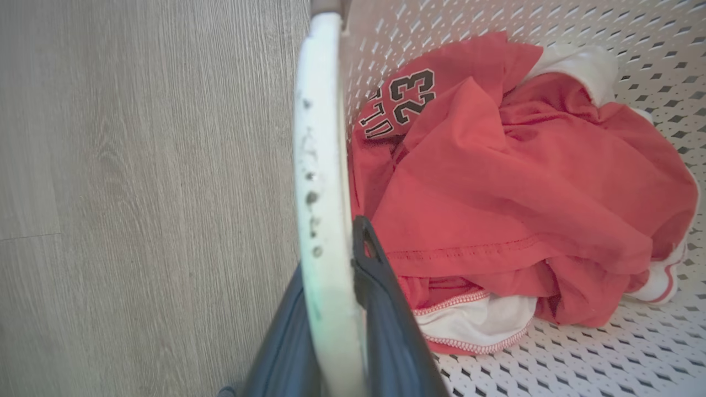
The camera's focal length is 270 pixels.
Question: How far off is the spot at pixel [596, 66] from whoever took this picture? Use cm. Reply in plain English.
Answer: The range from the camera to the spot at pixel [596, 66] is 17.5 cm.

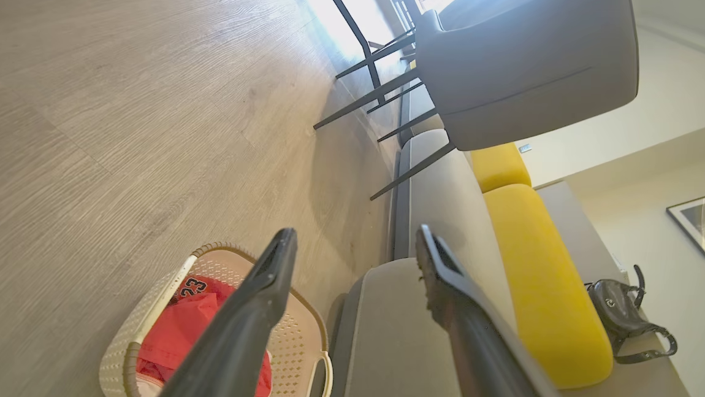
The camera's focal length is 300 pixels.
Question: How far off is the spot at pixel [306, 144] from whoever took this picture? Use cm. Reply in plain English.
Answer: The range from the camera to the spot at pixel [306, 144] is 102.1 cm.

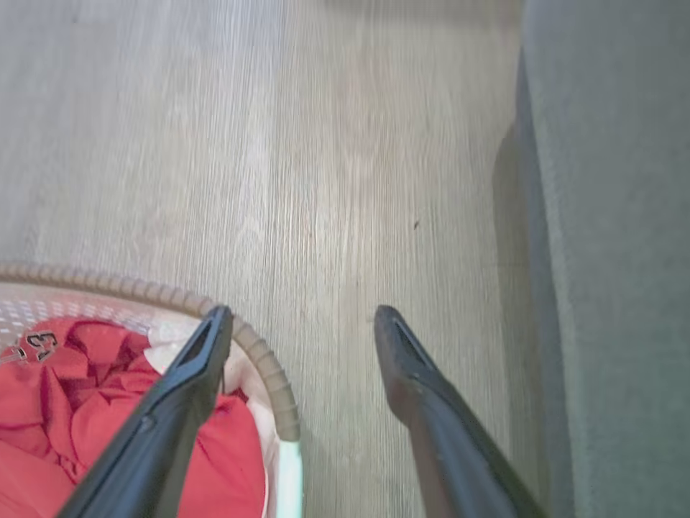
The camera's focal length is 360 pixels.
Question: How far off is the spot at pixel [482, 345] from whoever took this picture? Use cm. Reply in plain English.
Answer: The range from the camera to the spot at pixel [482, 345] is 30.2 cm.

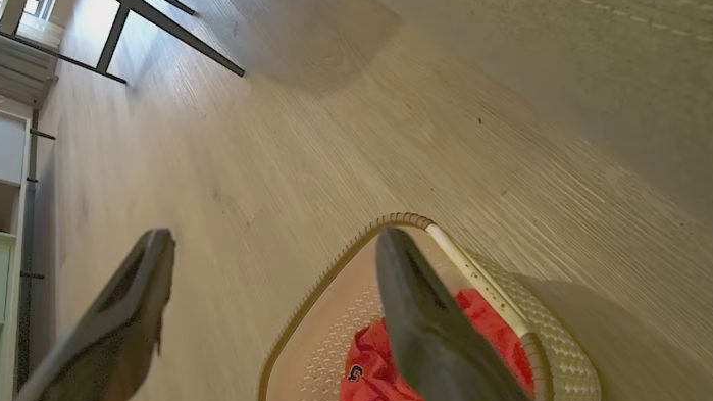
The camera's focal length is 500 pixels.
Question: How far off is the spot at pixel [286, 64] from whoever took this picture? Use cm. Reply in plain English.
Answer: The range from the camera to the spot at pixel [286, 64] is 96.3 cm.

